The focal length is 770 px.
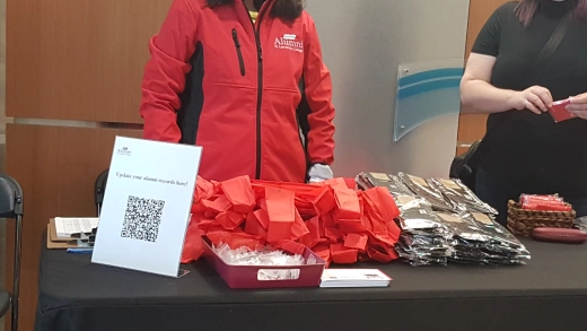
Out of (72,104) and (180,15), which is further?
(72,104)

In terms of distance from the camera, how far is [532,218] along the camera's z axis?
2.07 meters

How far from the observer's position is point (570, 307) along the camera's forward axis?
1.56 metres

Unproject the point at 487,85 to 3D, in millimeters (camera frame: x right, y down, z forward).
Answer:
(636, -265, 2496)

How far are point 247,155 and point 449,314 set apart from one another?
1.20 metres

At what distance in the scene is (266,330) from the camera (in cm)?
146

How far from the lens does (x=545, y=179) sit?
8.04 feet

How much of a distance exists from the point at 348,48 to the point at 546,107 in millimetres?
1320

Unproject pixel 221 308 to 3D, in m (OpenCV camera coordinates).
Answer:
(-0.13, 0.26, 1.43)

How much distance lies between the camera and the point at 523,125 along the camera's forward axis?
2.48 metres

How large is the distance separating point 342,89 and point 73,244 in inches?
74.6

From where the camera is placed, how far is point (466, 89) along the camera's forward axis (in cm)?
253

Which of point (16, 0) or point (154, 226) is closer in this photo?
point (154, 226)

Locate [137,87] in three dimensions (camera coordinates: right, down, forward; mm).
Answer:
(-624, -312, 3281)

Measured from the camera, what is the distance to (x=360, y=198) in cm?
176

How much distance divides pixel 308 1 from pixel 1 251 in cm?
157

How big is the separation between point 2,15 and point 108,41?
382 millimetres

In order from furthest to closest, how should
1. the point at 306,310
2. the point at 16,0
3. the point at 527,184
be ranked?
the point at 16,0 > the point at 527,184 > the point at 306,310

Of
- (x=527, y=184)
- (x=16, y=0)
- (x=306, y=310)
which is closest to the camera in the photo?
(x=306, y=310)

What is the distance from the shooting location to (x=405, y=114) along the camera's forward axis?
349 cm

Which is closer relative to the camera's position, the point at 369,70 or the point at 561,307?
the point at 561,307

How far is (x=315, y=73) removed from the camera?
273 centimetres

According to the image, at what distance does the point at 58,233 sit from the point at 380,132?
1936 mm
